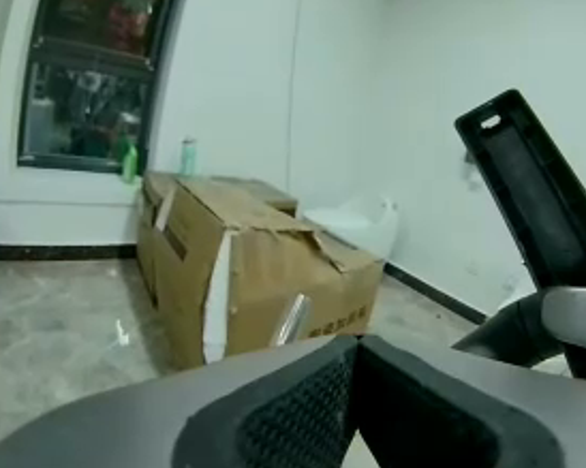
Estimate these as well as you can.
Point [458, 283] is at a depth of 1.9 metres.
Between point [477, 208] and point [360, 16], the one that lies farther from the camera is point [360, 16].
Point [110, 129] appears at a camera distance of 1.8 metres.
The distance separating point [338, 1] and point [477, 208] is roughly 1.7 metres.
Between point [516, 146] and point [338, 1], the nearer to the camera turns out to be point [516, 146].
